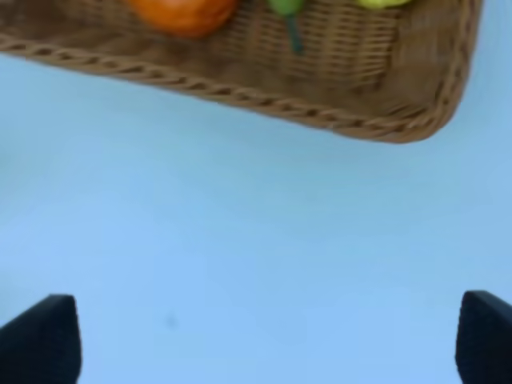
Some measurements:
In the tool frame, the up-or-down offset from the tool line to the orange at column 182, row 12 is 6.5 centimetres up.
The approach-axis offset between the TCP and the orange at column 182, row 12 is 21.1 centimetres.
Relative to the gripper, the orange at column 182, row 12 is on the left.
